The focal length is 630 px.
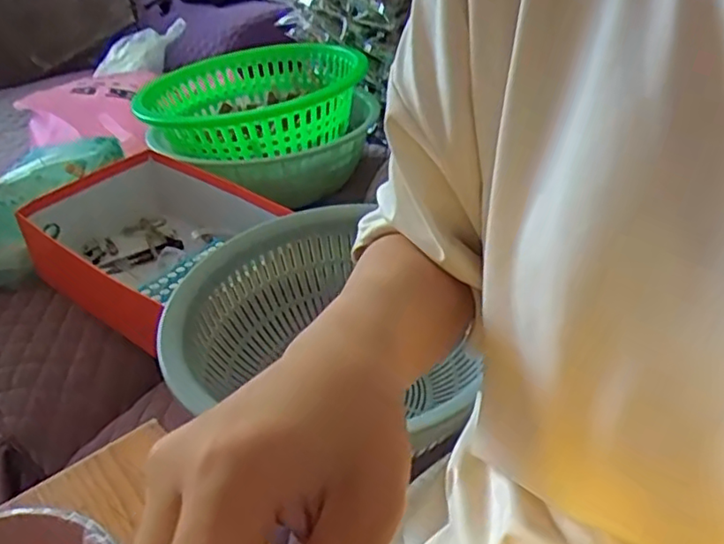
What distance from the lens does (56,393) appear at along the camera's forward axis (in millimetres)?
648

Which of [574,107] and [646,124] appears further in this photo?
[574,107]

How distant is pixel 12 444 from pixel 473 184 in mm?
549

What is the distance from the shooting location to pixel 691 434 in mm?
216

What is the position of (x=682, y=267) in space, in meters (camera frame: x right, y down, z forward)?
(0.107, -0.002, 0.212)

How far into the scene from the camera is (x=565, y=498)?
247 millimetres

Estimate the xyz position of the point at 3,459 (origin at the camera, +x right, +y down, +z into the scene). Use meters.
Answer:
(-0.350, 0.183, 0.617)

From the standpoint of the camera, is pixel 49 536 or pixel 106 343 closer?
pixel 49 536

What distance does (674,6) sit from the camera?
196 millimetres

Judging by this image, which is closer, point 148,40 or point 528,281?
point 528,281

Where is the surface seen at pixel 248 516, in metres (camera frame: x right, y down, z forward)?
(-0.026, 0.056, 0.144)

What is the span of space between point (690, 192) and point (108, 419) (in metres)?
0.591

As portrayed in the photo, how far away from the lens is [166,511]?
6.03 inches

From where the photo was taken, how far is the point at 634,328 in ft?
0.740

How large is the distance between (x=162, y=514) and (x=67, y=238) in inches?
26.66

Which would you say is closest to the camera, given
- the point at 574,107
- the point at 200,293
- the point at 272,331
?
the point at 574,107

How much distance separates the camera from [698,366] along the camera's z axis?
0.213 m

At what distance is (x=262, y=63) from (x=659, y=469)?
89.1 cm

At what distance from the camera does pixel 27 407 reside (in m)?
0.637

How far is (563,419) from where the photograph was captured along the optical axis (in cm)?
24.3

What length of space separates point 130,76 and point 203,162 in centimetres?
52.3

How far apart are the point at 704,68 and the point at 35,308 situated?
2.375 feet

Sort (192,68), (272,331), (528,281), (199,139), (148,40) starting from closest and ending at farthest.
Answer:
1. (528,281)
2. (272,331)
3. (199,139)
4. (192,68)
5. (148,40)
